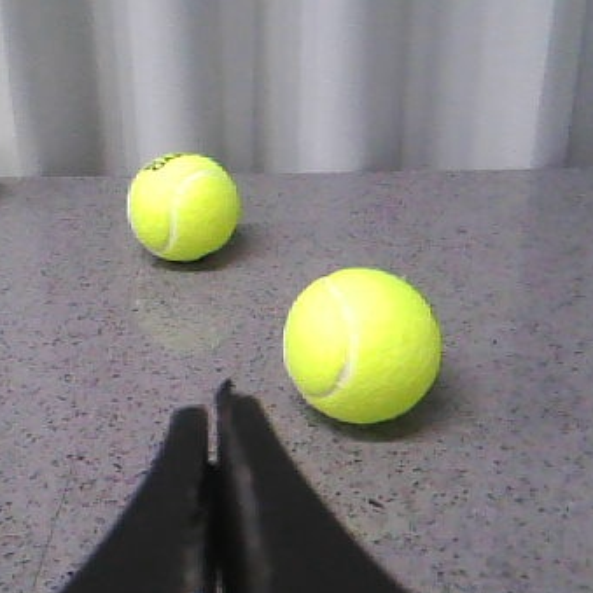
width (the yellow ball at pixel (359,345)) (inches) = 2.7
the yellow ball at pixel (359,345) observed depth (inches) = 13.8
